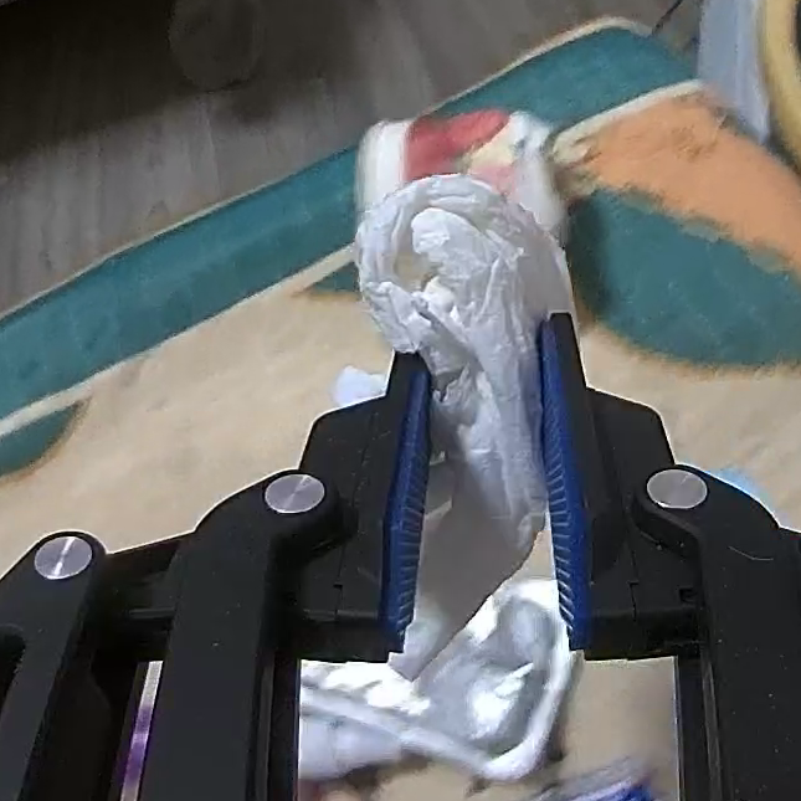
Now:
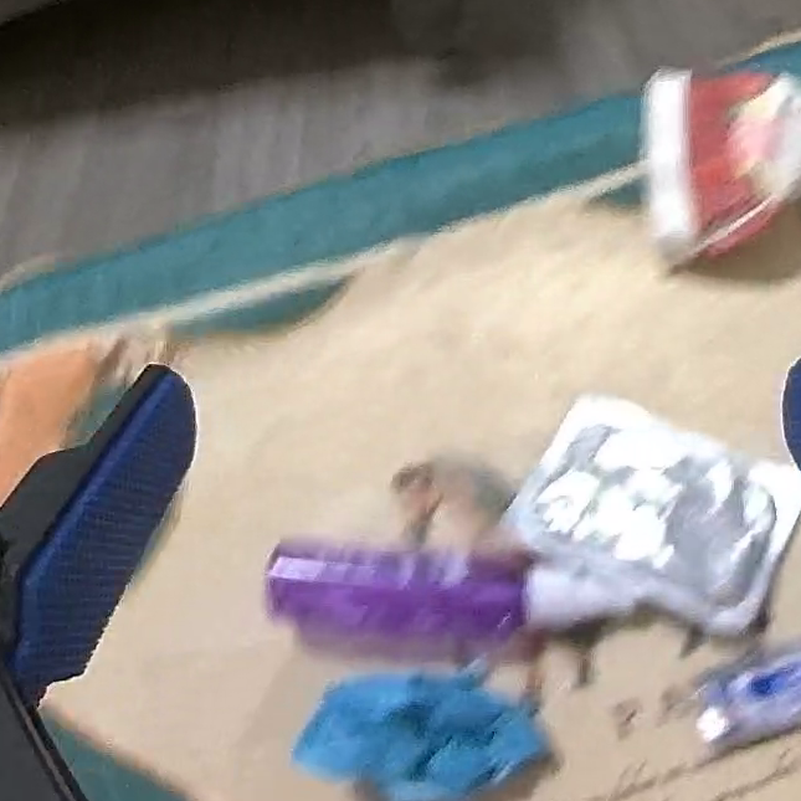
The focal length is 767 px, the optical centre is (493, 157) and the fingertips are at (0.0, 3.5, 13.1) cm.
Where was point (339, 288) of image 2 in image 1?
[74, 416]
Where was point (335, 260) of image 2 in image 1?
[70, 384]
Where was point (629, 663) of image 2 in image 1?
out of view
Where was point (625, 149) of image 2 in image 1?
[344, 222]
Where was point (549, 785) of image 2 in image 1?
out of view
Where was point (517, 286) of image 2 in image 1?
[246, 395]
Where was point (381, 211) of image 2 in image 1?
[106, 324]
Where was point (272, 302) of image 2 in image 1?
[15, 438]
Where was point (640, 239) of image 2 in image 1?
[367, 326]
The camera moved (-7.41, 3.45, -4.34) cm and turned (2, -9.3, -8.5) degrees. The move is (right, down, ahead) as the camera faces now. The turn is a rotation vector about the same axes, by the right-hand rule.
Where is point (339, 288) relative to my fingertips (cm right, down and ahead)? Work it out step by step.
In image 1: (74, 416)
Lens distortion: too large to triangulate
Depth by eye ≈ 33.1 cm
Right of the camera ≈ -6.8 cm
Down from the camera ≈ 5.8 cm
From the fingertips = (right, down, depth) − fingertips = (-6.8, 5.8, 33.1) − (0.0, 3.5, 13.1) = (-6.8, 2.3, 20.0) cm
Between the fingers? no
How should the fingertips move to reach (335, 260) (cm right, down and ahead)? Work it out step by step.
In image 1: (70, 384)
Lens distortion: too large to triangulate
Depth by eye ≈ 33.8 cm
Right of the camera ≈ -7.1 cm
Down from the camera ≈ 4.6 cm
From the fingertips = (right, down, depth) − fingertips = (-7.1, 4.6, 33.8) − (0.0, 3.5, 13.1) = (-7.1, 1.1, 20.7) cm
Between the fingers? no
